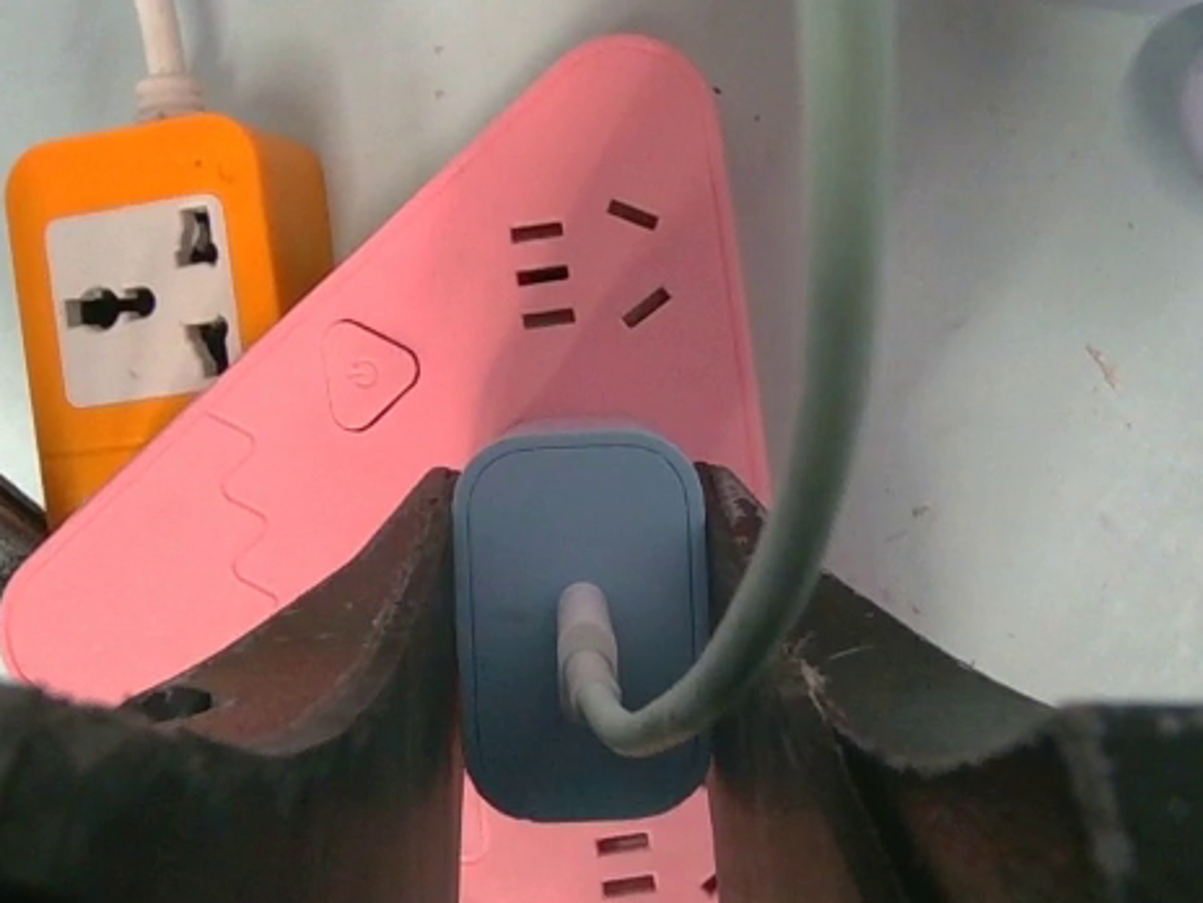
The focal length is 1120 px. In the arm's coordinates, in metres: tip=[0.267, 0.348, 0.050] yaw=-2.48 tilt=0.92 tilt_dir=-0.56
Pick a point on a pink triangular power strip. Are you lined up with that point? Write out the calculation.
Pink triangular power strip: at (537, 302)
Going straight down, the gripper lands at: (690, 457)
Offset right in the image ≈ -0.008 m
Offset up in the image ≈ 0.026 m
Image right, in the arm's axes = (cos(yaw), sin(yaw)) = (cos(-2.48), sin(-2.48)) = (-0.789, -0.614)
Image up, in the arm's axes = (-sin(yaw), cos(yaw)) = (0.614, -0.789)
Move = offset right × image right + offset up × image up = -0.008 × (-0.789, -0.614) + 0.026 × (0.614, -0.789) = (0.022, -0.016) m
Target = tip + move = (0.267, 0.348) + (0.022, -0.016) = (0.289, 0.332) m
Length of the move = √(0.022² + (-0.016)²) = 0.027 m
Lined up (within 0.02 m)? 0.027 ≥ 0.02, so no
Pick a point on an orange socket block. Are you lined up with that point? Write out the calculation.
Orange socket block: at (164, 211)
Going straight down, the gripper lands at: (690, 457)
Offset right in the image ≈ -0.077 m
Offset up in the image ≈ 0.041 m
Image right, in the arm's axes = (cos(yaw), sin(yaw)) = (cos(-2.48), sin(-2.48)) = (-0.789, -0.614)
Image up, in the arm's axes = (-sin(yaw), cos(yaw)) = (0.614, -0.789)
Move = offset right × image right + offset up × image up = -0.077 × (-0.789, -0.614) + 0.041 × (0.614, -0.789) = (0.086, 0.015) m
Target = tip + move = (0.267, 0.348) + (0.086, 0.015) = (0.353, 0.363) m
Length of the move = √(0.086² + 0.015²) = 0.087 m
Lined up (within 0.02 m)? 0.087 ≥ 0.02, so no
